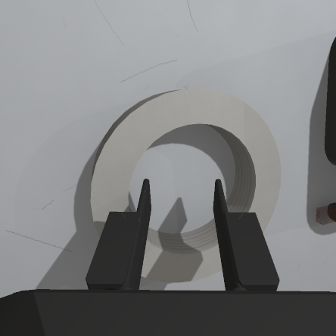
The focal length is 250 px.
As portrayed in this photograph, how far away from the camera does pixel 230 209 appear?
0.17 metres

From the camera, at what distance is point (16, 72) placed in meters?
0.12

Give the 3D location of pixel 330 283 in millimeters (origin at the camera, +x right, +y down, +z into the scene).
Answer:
(148, 104, 228)

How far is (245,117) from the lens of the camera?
0.14 m

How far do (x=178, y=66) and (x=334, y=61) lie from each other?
4.48 inches

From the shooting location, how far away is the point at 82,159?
5.66 inches

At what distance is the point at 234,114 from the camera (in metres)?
0.14

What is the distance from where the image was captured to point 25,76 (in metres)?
0.13

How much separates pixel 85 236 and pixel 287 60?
172 mm

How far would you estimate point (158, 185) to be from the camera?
0.16m

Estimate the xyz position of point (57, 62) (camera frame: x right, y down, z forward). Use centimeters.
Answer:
(-5.7, -5.4, 12.8)

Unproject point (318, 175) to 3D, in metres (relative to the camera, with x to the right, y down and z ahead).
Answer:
(0.119, 0.006, 0.194)

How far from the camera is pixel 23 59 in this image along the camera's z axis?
12.4cm

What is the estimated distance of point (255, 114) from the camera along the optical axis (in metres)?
0.14

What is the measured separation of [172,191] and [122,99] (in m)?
0.07
